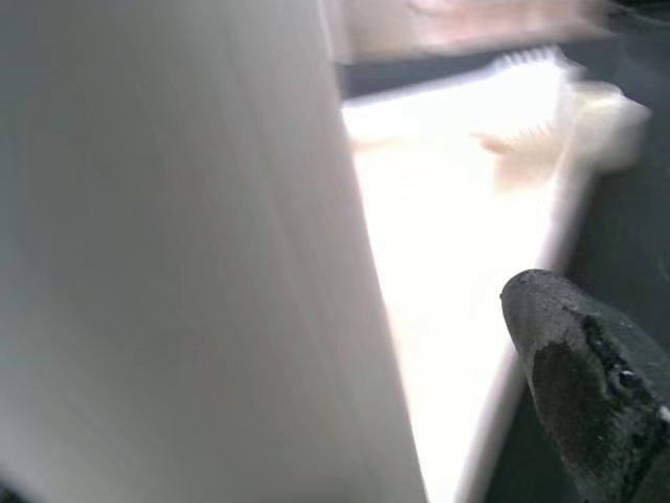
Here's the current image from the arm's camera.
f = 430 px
**Question:** The spot at [645, 394]: less than 10 cm from camera?
A) Yes
B) No
**Answer:** A

**Question:** Say which is more distant from the camera: the spot at [525, 282] or the spot at [590, 383].
A) the spot at [590, 383]
B) the spot at [525, 282]
**Answer:** B

**Question:** the camera and the spot at [575, 466] more than 11 cm apart?
A) Yes
B) No
**Answer:** B

**Question:** The spot at [525, 302] and the spot at [625, 375]: which one is nearer to the camera?
A) the spot at [525, 302]
B) the spot at [625, 375]
**Answer:** B

**Question:** Let me know the depth of the spot at [599, 465].
A) 4.3 cm
B) 6.7 cm
**Answer:** B

**Question:** Give an estimate of the distance between the spot at [625, 375] and the spot at [645, 394]. Give it in centimeters.
**Answer:** 0.4 cm

**Question:** What distance separates the spot at [525, 282] from the spot at [575, 466]?
A) 5.4 cm
B) 3.7 cm
C) 8.0 cm
**Answer:** B

